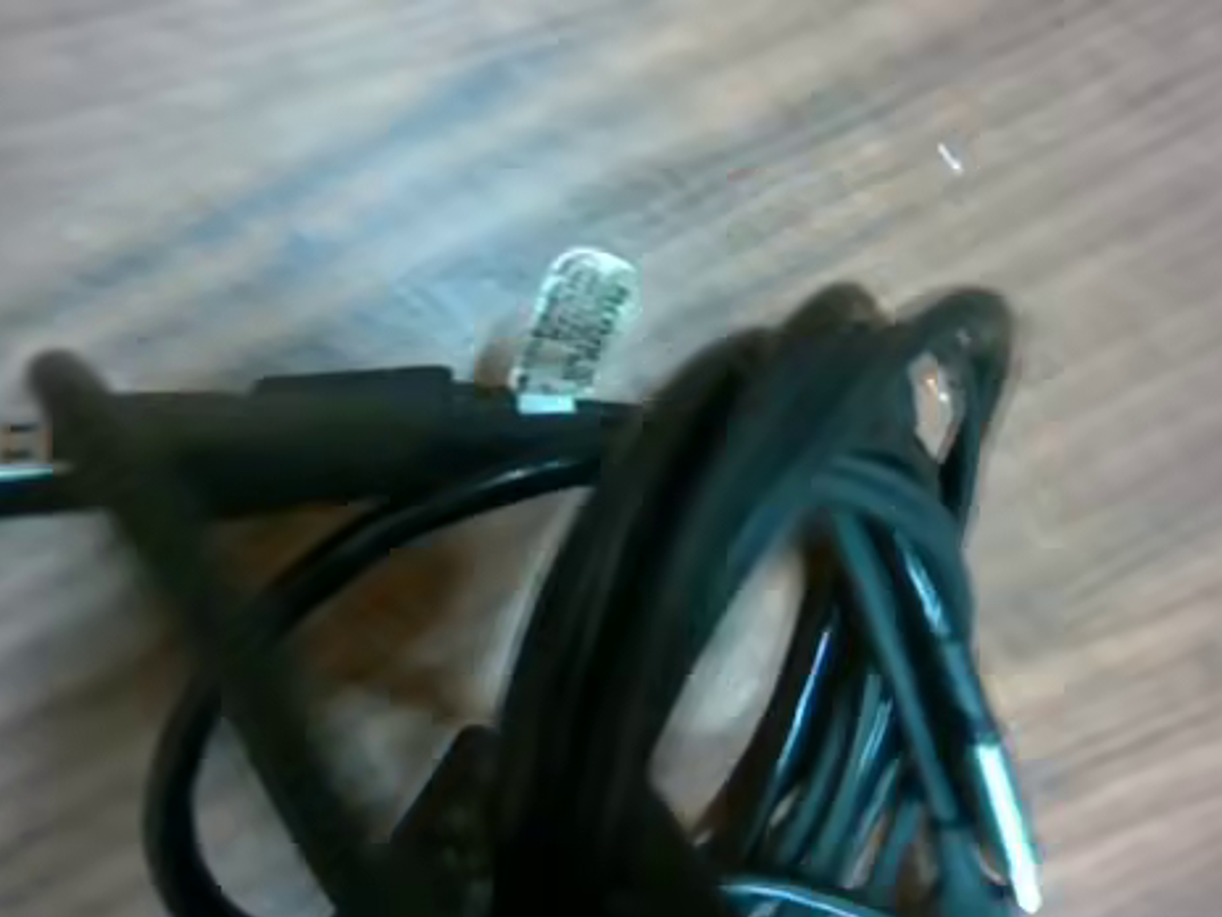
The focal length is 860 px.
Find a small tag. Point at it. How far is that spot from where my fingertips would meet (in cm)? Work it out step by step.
Where the fingertips would meet: at (552, 778), depth ≈ 9.5 cm
Small tag: at (591, 288), depth ≈ 13.3 cm
Forward = object depth - fingertip depth = 13.3 - 9.5 = 3.8 cm
Right of the fingertips ≈ 0.6 cm
Down from the fingertips ≈ -6.3 cm
Distance = √(forward² + right² + down²) = √(3.8² + 0.6² + (-6.3)²) = 7.4 cm
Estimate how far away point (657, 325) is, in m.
0.135
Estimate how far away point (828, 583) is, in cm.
13.4
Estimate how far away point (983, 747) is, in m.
0.136
